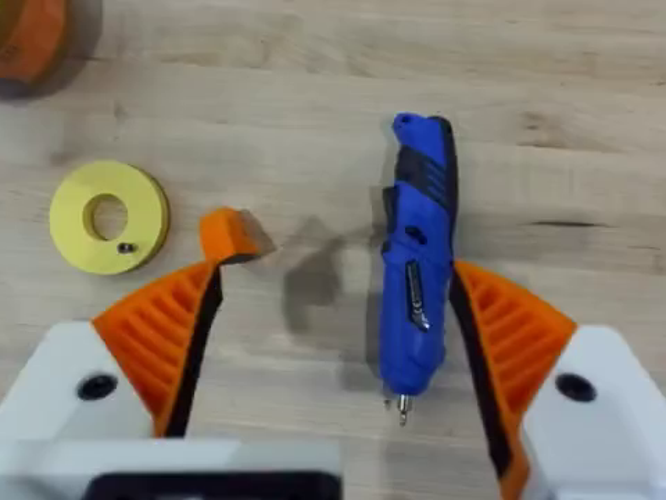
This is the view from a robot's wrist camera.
To fit around the yellow disc near <101, 179>, the fingers should spread 93 mm.
